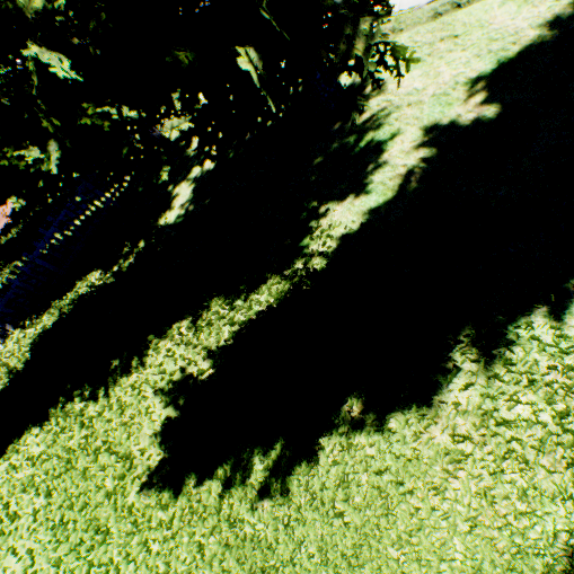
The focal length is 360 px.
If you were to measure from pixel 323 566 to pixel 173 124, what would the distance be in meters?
12.4

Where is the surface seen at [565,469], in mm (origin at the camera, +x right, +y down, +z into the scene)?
(2108, 1384, 2505)

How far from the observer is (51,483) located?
6.09 metres

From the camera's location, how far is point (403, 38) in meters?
6.73

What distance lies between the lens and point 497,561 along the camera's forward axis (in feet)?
8.08

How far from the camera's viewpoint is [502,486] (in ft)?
8.61

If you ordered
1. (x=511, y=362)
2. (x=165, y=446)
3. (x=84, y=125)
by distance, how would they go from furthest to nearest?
(x=84, y=125)
(x=165, y=446)
(x=511, y=362)

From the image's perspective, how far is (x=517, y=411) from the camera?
2.92 meters

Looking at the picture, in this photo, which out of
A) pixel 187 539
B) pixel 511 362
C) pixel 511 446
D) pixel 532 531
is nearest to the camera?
pixel 532 531

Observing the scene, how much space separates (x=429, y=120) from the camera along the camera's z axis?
556 centimetres

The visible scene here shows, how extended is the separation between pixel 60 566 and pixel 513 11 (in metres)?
10.3

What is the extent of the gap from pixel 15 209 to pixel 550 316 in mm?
20626

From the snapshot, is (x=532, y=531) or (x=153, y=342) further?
(x=153, y=342)

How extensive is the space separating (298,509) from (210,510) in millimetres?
1228

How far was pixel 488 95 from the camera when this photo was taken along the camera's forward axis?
16.6 feet

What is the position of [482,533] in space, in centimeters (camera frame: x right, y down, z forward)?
(151, 191, 256)

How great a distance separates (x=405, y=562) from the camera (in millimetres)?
2782

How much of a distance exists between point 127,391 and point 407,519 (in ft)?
16.6

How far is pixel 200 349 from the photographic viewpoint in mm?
5847

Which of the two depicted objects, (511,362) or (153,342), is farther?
(153,342)

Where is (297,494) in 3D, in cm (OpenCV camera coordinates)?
(11, 216, 357)

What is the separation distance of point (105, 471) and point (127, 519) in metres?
1.02

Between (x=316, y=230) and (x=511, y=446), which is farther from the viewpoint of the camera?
(x=316, y=230)
